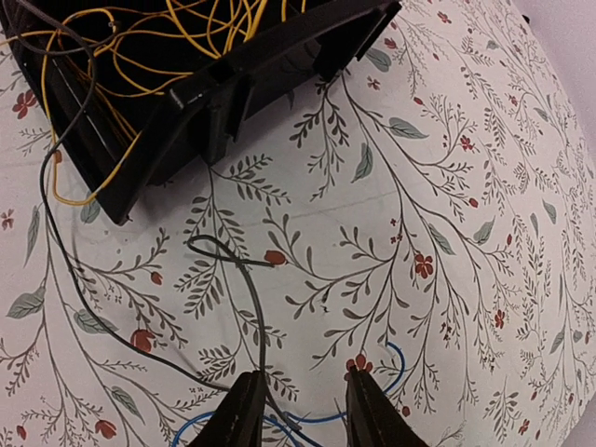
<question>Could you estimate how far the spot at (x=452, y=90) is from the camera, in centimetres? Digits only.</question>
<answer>22.4</answer>
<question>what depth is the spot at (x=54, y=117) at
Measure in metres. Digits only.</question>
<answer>0.105</answer>
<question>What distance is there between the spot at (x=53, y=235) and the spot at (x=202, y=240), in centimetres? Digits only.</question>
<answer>8.1</answer>
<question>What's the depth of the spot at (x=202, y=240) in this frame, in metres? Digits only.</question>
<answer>0.151</answer>
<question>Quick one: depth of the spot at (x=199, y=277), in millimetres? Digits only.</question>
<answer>148</answer>
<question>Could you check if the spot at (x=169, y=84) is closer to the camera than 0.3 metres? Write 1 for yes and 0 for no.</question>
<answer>1</answer>
